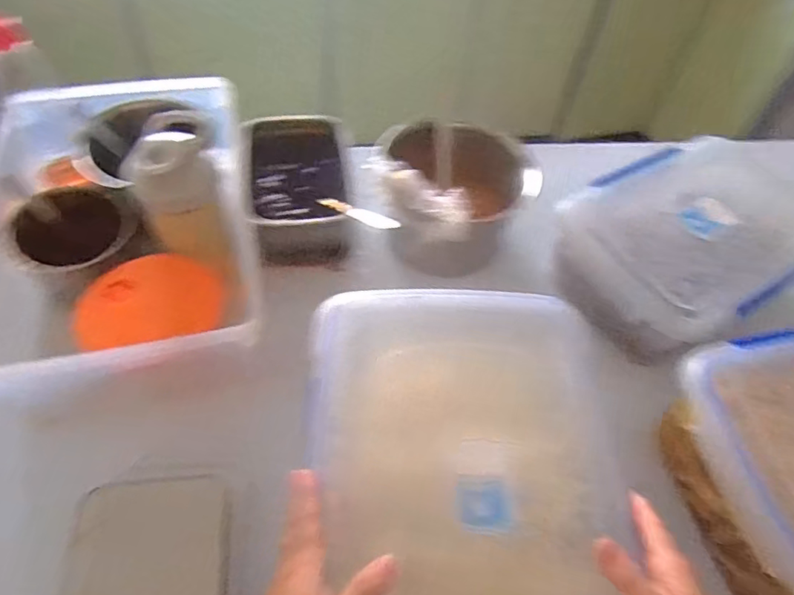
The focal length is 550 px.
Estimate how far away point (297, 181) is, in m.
0.655
